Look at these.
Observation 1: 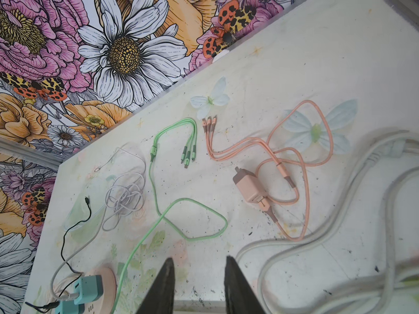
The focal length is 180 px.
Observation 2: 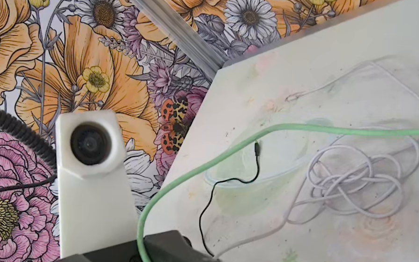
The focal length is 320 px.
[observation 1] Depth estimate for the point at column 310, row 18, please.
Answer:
Roughly 38.8 cm.
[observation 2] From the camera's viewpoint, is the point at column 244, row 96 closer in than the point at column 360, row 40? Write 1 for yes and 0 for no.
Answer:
0
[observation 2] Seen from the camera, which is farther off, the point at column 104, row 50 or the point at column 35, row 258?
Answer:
The point at column 104, row 50.
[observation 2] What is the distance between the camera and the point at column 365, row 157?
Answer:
Roughly 37.9 cm.
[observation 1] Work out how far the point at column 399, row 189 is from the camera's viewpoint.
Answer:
Roughly 22.6 cm.
